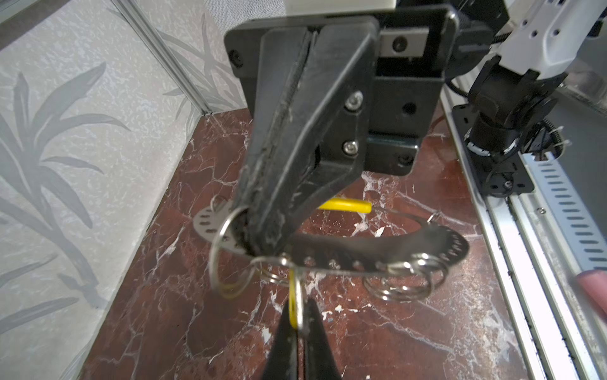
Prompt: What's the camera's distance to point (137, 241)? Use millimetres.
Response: 533 millimetres

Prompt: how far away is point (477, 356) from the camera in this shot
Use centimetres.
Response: 26.5 centimetres

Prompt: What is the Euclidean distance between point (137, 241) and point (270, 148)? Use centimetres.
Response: 63.1 centimetres

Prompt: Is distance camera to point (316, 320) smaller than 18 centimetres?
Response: yes

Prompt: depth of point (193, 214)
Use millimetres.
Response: 519 millimetres

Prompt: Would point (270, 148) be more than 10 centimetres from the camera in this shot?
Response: no

